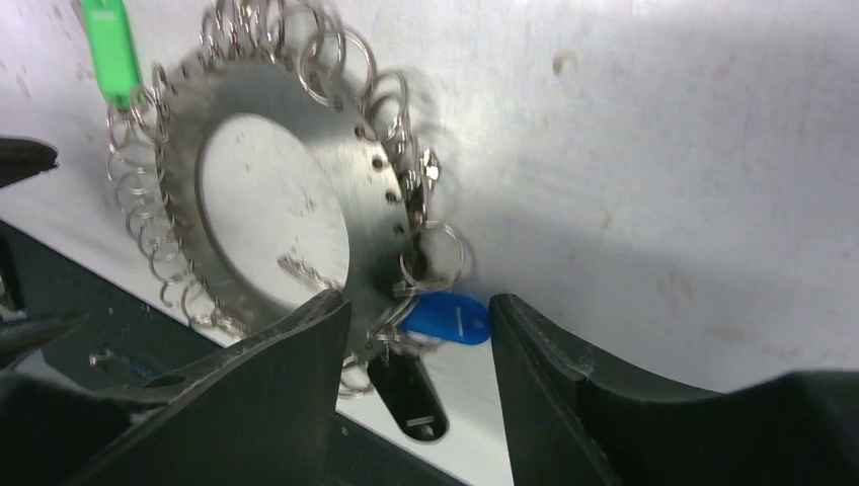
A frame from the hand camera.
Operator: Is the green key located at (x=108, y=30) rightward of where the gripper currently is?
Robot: No.
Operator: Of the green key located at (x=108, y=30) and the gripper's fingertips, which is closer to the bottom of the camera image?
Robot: The gripper's fingertips.
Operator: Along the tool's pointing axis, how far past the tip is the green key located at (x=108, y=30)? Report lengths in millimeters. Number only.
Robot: 100
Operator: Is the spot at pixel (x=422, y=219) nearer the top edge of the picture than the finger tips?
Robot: Yes.
